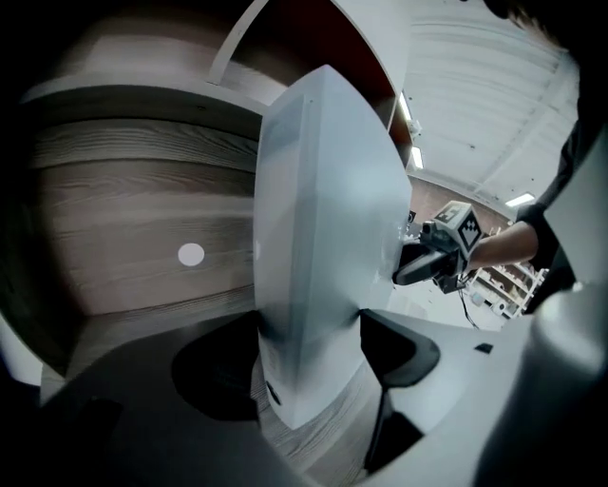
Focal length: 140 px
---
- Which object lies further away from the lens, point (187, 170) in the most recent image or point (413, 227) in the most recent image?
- Point (413, 227) in the most recent image, by depth.
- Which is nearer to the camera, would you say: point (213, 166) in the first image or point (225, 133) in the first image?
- Point (225, 133) in the first image is in front.
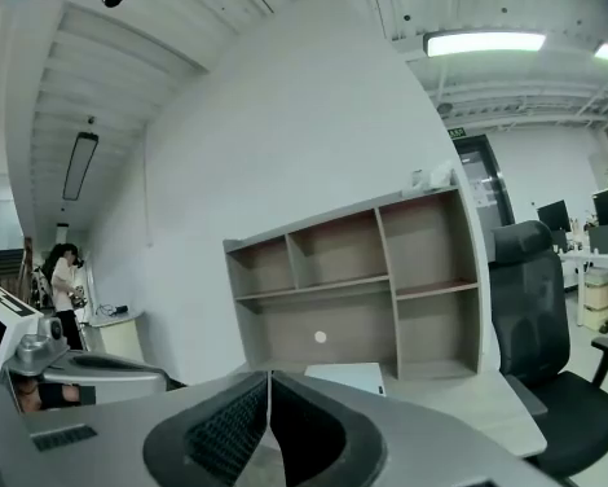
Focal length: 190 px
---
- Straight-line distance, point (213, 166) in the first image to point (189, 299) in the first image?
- It's about 28.1 cm.
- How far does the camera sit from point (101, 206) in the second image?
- That's 212.5 cm.
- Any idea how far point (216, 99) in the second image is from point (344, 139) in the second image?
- About 96.5 cm, straight-line.
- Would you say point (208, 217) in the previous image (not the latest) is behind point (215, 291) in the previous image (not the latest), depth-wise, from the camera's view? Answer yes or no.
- no
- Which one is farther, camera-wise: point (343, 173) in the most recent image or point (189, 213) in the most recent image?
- Point (189, 213) in the most recent image is deeper.
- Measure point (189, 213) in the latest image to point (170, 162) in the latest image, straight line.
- Close to 54.9 cm.
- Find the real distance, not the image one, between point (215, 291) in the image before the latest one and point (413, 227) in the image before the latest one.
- It's about 268.0 cm.
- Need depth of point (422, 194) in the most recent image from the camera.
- Depth: 55.9 cm.
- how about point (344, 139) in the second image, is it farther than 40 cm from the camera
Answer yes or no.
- yes
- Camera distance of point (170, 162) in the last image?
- 129.1 cm or so.
